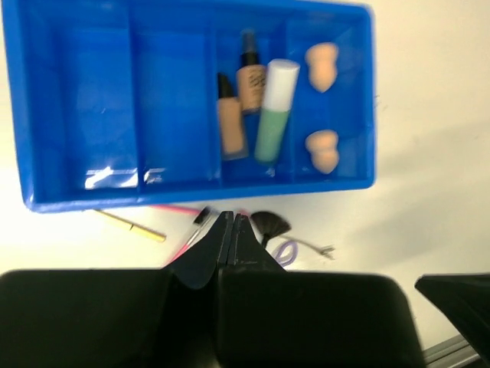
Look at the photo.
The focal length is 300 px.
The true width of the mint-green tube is 0.03m.
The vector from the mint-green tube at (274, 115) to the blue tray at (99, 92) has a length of 0.19m.
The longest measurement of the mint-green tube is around 0.12m.
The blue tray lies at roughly 0.33m from the camera.
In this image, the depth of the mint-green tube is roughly 0.33m.
